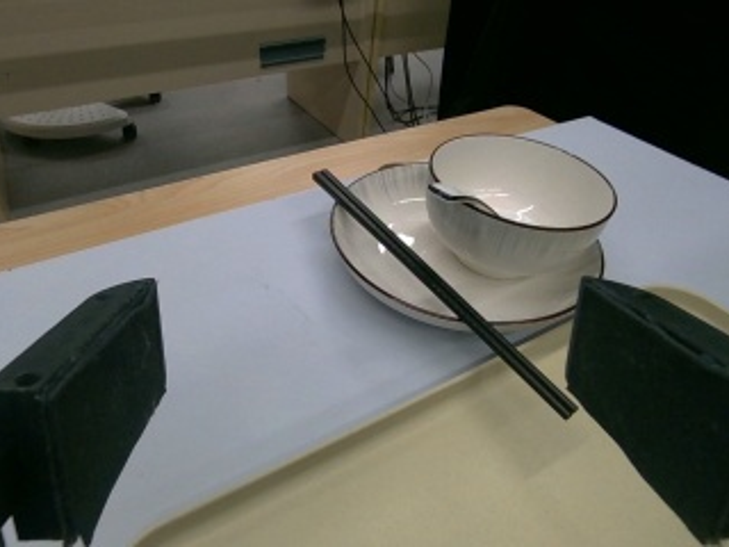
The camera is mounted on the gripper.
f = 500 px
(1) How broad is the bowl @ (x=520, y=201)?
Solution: Approx. 112 mm.
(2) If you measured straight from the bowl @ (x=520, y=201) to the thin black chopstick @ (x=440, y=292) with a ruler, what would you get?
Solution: Approx. 125 mm.
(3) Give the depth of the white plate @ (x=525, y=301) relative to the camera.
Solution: Approx. 314 mm.
